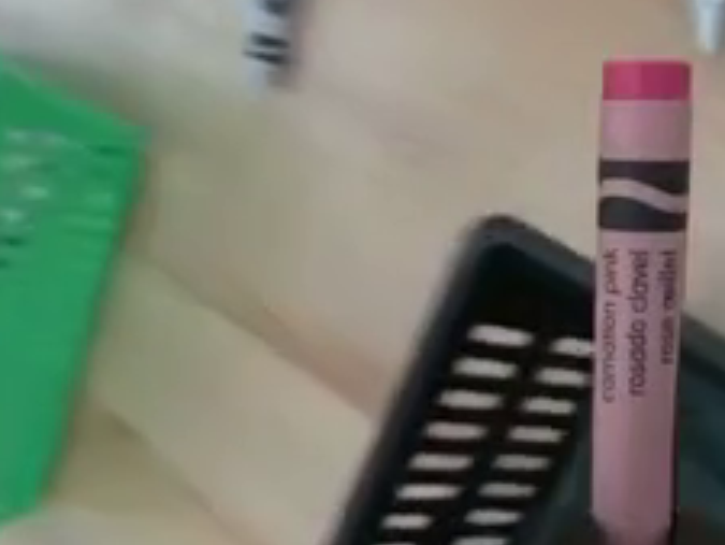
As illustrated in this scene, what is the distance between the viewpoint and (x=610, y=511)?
0.10 meters

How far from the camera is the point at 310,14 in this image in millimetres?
282

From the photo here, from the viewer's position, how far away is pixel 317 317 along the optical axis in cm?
27.4

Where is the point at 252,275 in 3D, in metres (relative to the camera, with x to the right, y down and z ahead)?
(-0.028, 0.001, 0.290)

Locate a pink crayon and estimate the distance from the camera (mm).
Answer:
[636, 398], 95 mm

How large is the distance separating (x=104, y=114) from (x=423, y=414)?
15.8 cm

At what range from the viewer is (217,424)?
295 mm

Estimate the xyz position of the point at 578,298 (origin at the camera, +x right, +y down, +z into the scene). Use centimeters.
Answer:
(4.1, 0.5, 19.6)

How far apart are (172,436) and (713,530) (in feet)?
0.75

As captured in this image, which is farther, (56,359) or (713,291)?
(56,359)

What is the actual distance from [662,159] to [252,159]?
208 millimetres

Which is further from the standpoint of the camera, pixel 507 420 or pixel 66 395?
pixel 66 395

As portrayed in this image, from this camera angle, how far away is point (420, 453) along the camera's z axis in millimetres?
194

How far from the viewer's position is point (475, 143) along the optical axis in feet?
0.81

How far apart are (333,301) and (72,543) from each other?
12.8 centimetres

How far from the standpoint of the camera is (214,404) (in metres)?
0.30

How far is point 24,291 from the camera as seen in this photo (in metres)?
0.31

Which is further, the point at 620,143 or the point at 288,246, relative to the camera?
the point at 288,246
